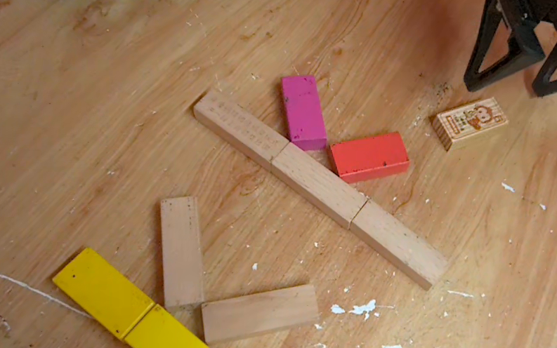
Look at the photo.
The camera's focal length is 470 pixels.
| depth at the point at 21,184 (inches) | 14.9 |
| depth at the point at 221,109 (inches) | 15.6 |
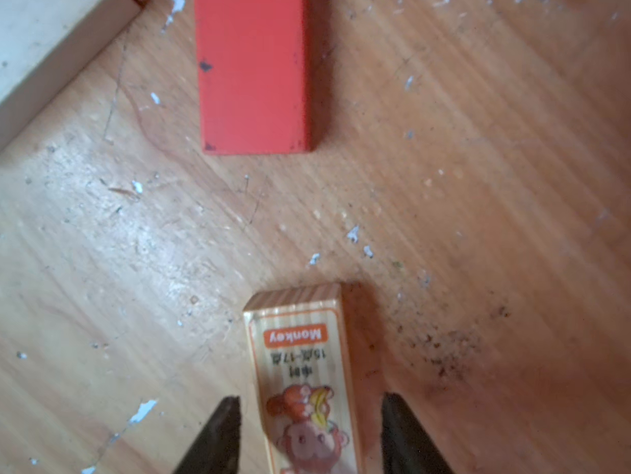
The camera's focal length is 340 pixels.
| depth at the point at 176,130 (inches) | 4.3 |
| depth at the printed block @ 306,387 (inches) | 4.1 |
